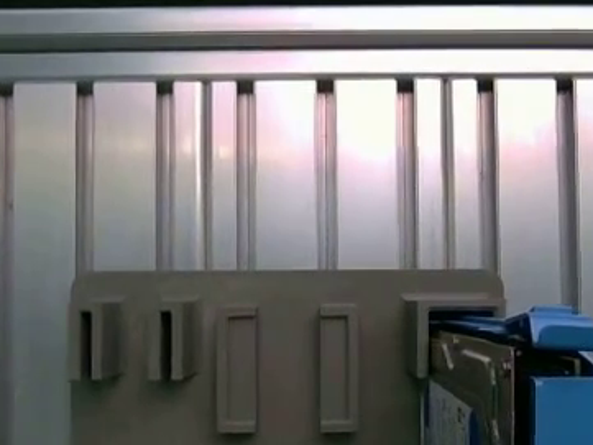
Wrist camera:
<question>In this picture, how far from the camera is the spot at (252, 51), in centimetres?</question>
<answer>33.2 centimetres.</answer>
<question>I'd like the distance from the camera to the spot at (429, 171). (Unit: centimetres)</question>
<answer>32.1 centimetres.</answer>
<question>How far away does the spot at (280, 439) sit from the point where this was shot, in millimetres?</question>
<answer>299 millimetres.</answer>
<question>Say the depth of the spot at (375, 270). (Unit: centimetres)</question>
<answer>31.0 centimetres.</answer>
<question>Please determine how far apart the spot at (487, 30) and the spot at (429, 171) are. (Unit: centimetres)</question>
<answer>7.5 centimetres.</answer>
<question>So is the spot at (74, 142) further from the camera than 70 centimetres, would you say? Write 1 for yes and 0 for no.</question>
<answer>0</answer>
